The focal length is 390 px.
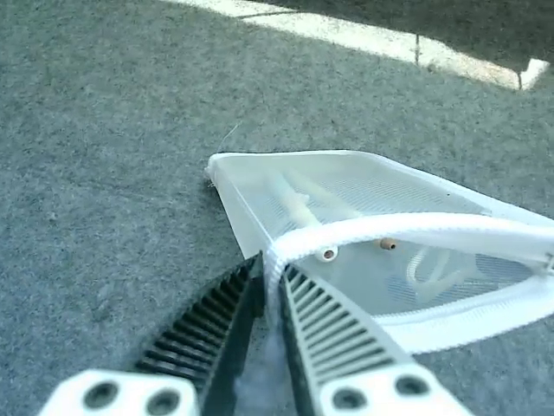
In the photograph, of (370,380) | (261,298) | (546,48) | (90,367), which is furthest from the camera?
(546,48)

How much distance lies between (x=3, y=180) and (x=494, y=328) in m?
0.356

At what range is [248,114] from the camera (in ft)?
1.144

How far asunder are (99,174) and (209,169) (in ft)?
0.297

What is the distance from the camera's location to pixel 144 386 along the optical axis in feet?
0.245

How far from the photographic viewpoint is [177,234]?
31.3cm

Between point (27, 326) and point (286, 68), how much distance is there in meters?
0.301

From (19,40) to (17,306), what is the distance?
239 mm

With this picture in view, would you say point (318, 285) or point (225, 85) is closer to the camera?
point (318, 285)

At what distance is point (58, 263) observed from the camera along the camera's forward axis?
0.302m

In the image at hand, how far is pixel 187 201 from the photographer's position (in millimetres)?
322

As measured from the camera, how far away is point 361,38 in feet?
1.243

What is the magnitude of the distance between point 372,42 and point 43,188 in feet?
1.056

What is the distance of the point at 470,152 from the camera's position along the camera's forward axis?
35.0cm

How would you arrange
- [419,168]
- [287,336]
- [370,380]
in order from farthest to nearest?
1. [419,168]
2. [287,336]
3. [370,380]

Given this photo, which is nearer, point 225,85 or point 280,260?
point 280,260

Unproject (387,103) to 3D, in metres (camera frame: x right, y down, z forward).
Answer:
(0.101, -0.097, 0.360)

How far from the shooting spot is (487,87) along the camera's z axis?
0.371 m

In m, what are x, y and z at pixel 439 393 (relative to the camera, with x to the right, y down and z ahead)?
(0.030, 0.034, 0.074)

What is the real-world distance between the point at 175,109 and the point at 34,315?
0.198 meters

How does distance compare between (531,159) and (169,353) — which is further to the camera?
(531,159)

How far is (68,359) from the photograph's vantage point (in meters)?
0.284

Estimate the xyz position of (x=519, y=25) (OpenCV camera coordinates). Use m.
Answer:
(0.246, -0.186, 0.395)
